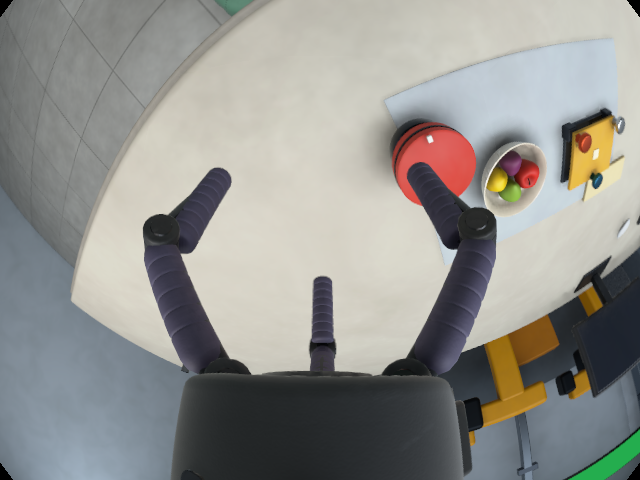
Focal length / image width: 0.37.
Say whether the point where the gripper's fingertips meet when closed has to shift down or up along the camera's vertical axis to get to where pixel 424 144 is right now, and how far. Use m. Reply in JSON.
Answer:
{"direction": "up", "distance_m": 0.095}

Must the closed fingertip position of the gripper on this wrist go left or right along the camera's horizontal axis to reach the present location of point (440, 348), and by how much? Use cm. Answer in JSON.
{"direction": "right", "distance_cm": 3.1}

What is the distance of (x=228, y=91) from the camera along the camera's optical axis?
0.844 ft

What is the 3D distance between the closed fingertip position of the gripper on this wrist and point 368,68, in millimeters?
240

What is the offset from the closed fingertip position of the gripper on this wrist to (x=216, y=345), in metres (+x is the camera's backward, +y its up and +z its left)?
(0.073, -0.042, 0.029)

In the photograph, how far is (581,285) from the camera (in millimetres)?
630

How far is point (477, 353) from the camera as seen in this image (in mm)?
2384

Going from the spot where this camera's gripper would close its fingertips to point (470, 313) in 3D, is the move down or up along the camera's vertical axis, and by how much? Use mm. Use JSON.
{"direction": "down", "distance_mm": 33}

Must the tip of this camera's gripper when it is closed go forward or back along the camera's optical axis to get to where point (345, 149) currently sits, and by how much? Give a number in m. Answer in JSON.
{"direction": "forward", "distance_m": 0.192}

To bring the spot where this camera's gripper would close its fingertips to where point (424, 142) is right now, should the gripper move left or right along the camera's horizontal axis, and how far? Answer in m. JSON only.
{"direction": "right", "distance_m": 0.117}

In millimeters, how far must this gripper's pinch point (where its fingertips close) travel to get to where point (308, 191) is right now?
254

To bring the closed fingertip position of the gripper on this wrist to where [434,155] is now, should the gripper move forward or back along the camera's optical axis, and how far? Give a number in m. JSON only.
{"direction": "forward", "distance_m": 0.111}

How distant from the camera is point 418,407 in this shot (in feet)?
0.11

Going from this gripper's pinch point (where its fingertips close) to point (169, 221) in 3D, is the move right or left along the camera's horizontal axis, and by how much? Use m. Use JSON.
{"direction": "left", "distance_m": 0.052}

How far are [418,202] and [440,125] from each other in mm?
105

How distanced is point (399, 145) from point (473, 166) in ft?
0.33

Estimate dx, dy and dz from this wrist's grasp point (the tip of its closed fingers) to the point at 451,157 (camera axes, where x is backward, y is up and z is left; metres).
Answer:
(-0.110, 0.086, -0.158)

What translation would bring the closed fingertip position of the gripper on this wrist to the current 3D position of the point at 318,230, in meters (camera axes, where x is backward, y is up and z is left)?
(-0.303, 0.005, 0.003)

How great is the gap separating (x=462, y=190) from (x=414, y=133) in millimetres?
105

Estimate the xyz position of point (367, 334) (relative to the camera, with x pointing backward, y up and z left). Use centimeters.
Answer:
(-76.8, -33.2, -16.7)
